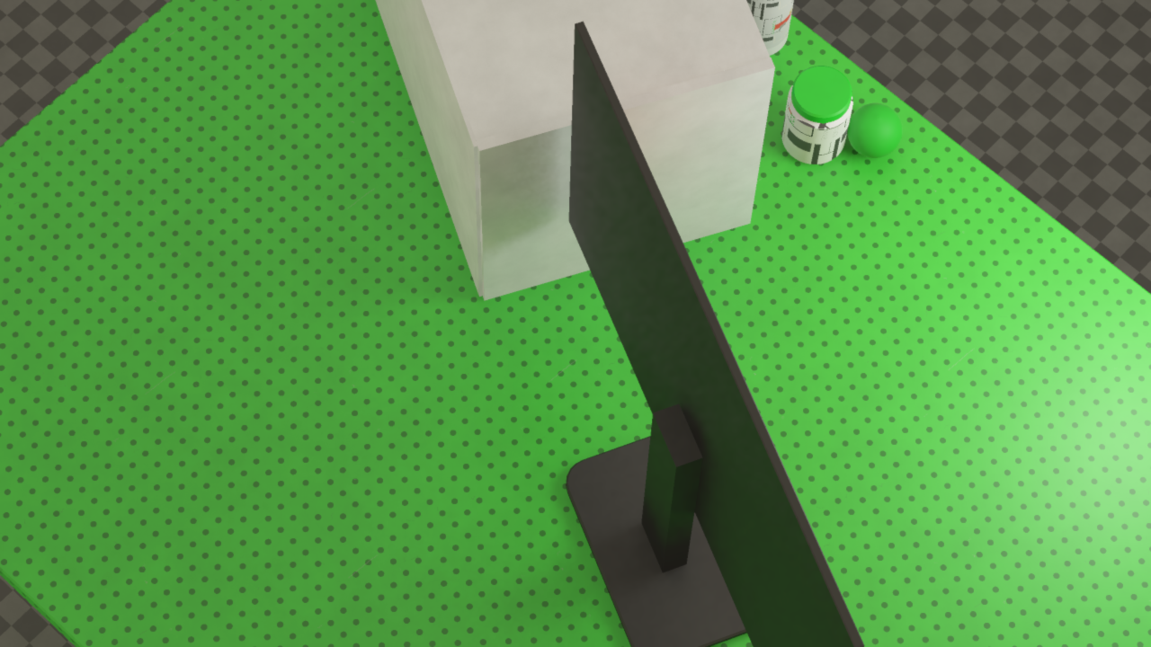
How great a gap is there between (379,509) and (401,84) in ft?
1.560

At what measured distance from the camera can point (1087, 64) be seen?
12.753 ft

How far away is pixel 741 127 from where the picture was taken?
2.646 meters

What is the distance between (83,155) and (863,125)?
2.628ft

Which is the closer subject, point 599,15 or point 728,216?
point 599,15

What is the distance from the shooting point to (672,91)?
2.548 meters

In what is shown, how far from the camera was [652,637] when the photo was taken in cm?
264.5

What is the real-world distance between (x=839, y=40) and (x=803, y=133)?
110.6 centimetres

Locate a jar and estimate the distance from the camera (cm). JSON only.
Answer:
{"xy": [817, 115], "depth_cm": 278.5}

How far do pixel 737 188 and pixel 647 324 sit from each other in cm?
32.9

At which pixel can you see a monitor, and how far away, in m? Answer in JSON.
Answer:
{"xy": [690, 428], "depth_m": 2.450}

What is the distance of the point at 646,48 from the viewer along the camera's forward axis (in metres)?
2.567

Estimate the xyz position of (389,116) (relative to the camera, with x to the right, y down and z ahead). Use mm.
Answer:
(-193, -215, 2891)

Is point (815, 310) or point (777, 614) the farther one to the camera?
point (815, 310)

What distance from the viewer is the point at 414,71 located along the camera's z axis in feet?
9.156

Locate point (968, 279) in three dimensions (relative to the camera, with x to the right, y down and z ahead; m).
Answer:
(0.398, -0.044, 2.822)

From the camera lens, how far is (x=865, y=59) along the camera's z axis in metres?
3.885

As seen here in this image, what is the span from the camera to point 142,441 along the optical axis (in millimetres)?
2732

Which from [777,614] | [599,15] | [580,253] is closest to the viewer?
[777,614]
